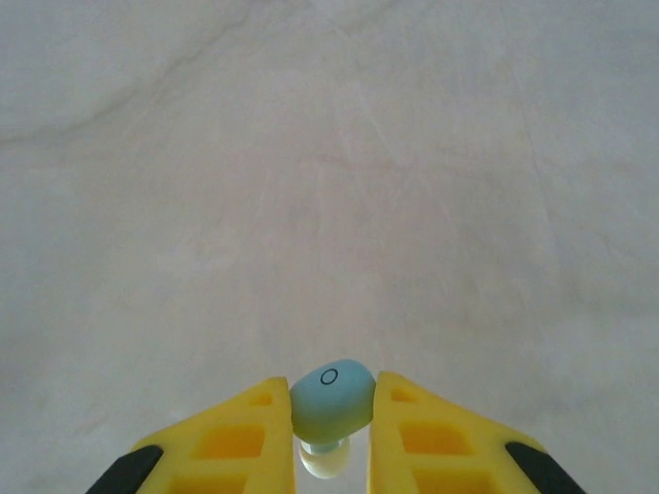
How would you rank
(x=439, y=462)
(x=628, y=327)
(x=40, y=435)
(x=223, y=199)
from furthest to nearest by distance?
(x=40, y=435) > (x=223, y=199) > (x=628, y=327) > (x=439, y=462)

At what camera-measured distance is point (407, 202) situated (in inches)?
5.43

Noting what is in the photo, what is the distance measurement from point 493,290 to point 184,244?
123mm

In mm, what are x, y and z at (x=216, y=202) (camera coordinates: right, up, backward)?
(-44, 19, -165)

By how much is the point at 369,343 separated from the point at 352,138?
0.074m

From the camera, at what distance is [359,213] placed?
0.473ft

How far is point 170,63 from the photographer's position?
0.165 metres

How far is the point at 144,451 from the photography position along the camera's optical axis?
0.061m

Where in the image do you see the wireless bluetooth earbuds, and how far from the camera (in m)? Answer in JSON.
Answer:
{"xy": [332, 395], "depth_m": 0.083}

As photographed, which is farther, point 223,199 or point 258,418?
point 223,199

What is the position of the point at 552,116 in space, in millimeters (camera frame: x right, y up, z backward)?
(68, 39, -120)

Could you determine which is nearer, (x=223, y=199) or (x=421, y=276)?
(x=421, y=276)

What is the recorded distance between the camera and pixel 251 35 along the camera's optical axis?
0.495 feet

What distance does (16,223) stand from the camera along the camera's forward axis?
0.209m

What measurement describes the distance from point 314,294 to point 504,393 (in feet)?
0.241

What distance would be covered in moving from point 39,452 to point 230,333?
0.152 m

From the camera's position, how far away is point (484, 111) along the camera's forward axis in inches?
4.98

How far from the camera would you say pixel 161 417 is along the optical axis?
0.189 metres
